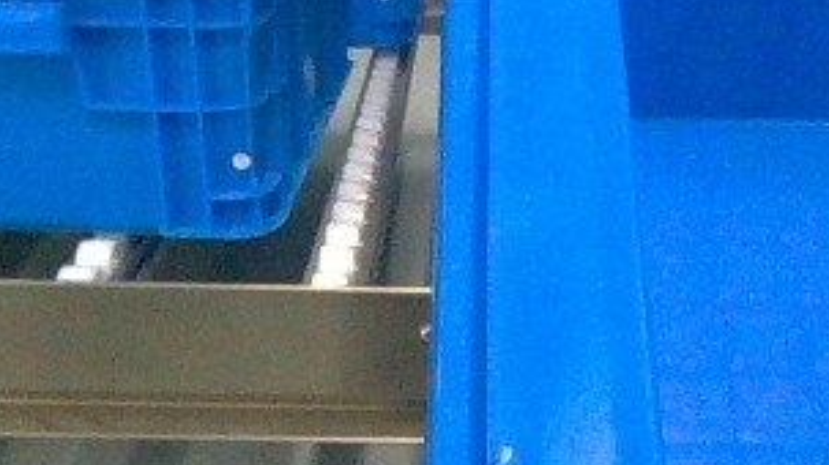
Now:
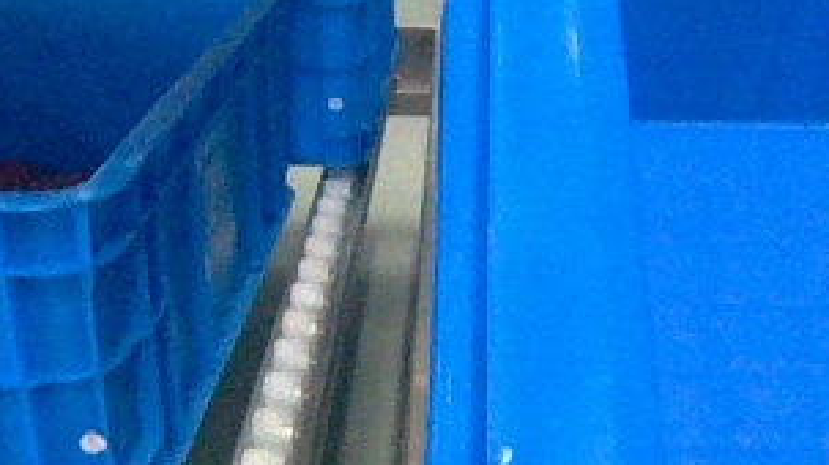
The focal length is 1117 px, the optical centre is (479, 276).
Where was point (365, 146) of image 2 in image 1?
[407, 31]
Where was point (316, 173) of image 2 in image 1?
[367, 54]
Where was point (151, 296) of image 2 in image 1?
[276, 69]
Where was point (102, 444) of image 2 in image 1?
[248, 162]
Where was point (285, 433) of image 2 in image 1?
[361, 195]
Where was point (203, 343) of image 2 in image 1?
[301, 129]
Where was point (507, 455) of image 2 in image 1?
on the gripper
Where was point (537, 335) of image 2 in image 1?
moved
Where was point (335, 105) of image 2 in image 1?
out of view
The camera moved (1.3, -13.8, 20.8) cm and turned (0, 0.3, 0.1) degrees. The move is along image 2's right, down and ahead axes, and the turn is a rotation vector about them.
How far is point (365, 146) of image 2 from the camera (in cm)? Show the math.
In image 1: (407, 31)
Lens distortion: small
Corrected for the turn = (407, 31) rotated by (0, -0.3, -0.1) degrees = (401, 31)
Parallax in y = 31 - 146 = -115 px
Pixels from centre = 31 - 276 = -245 px
Depth = (focal length × move down - pixels from centre × move ahead) / parallax = (1117 × (-13.8) - (-245) × 20.8) / (-115) = (-15414.6 - (-5096)) / (-115) = -10318.6 / (-115) = 89.7 cm
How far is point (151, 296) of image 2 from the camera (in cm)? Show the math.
In image 1: (276, 69)
Lens distortion: small
Corrected for the turn = (276, 69) rotated by (0, -0.3, -0.1) degrees = (270, 69)
Parallax in y = 69 - 296 = -227 px
Pixels from centre = 69 - 276 = -207 px
Depth = (focal length × move down - pixels from centre × move ahead) / parallax = (1117 × (-13.8) - (-207) × 20.8) / (-227) = (-15414.6 - (-4305.6)) / (-227) = -11109 / (-227) = 48.9 cm
